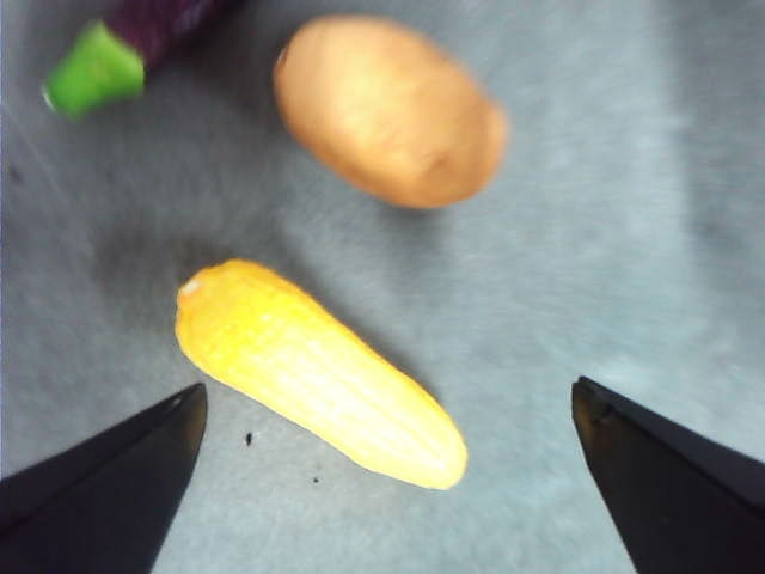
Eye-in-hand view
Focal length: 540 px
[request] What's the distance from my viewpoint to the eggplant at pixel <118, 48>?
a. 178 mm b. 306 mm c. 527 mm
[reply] a
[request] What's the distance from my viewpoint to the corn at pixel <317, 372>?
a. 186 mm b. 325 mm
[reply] a
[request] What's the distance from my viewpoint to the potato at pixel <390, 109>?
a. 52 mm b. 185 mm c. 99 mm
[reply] b
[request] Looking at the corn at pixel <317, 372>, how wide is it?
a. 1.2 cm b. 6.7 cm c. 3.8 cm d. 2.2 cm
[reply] c
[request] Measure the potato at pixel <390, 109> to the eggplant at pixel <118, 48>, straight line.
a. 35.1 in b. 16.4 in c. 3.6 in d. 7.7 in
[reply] c
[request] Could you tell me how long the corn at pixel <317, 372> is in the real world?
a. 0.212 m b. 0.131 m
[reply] b
